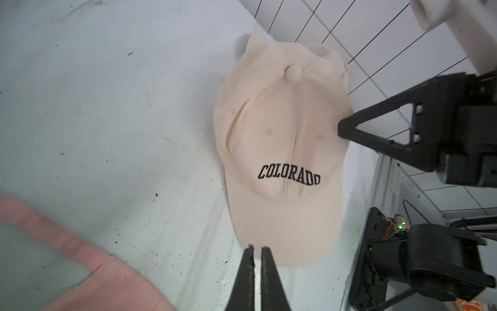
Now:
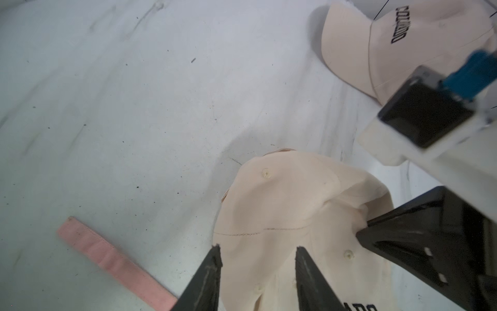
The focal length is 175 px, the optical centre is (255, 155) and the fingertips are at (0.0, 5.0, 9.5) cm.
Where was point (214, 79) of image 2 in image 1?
[150, 71]
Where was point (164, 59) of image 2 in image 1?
[99, 48]
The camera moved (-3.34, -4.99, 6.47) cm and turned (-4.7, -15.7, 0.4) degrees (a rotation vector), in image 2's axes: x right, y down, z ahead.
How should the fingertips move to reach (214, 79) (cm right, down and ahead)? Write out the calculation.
In image 1: (150, 71)
Lens distortion: small, but non-square pixels can throw off triangulation
Depth by eye: about 23.0 cm
Right of the camera: about -5.4 cm
Down from the camera: about -9.5 cm
Offset = (right, down, depth) - fingertips = (-5.4, -9.5, 23.0) - (0.0, 5.0, 9.5) = (-5.4, -14.5, 13.5) cm
Is that point where the fingertips would close? no
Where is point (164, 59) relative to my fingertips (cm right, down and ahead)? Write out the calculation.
In image 1: (99, 48)
Lens distortion: small, but non-square pixels can throw off triangulation
Depth by eye: about 22.3 cm
Right of the camera: about -11.7 cm
Down from the camera: about -11.5 cm
Offset = (right, down, depth) - fingertips = (-11.7, -11.5, 22.3) - (0.0, 5.0, 9.5) = (-11.7, -16.5, 12.8) cm
Is that point where the fingertips would close? no
